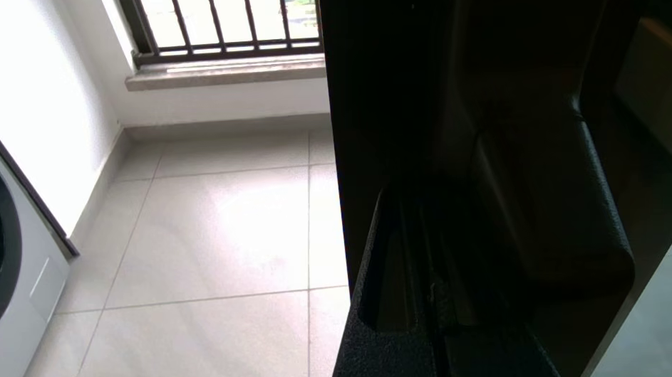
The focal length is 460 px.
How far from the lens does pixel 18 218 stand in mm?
1261

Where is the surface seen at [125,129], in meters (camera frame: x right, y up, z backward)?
(-0.878, 0.248, -2.016)

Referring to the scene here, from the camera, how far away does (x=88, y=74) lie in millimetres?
1803

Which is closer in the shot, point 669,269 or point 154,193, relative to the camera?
point 669,269

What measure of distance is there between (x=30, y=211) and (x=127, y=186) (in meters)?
0.41

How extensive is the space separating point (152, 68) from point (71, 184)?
0.57 metres

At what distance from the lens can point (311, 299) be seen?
1.36 m

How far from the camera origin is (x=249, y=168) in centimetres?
178.1

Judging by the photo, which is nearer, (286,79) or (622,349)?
(622,349)

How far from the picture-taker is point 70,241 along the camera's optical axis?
1.55 meters

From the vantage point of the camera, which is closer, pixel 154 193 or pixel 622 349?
pixel 622 349

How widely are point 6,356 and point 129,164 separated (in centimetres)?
84.8

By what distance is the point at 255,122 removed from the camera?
6.444 feet

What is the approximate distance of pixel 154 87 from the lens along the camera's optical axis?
1865mm

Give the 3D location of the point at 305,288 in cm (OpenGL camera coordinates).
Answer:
(-8.8, -30.2, -138.5)

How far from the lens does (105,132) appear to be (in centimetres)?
190.1

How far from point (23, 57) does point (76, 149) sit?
1.120ft

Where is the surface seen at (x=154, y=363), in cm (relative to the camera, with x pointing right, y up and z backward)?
(-47.1, -46.2, -122.8)

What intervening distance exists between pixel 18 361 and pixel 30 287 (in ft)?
0.64

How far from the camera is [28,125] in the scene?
1459 mm

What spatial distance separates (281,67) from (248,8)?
263 mm
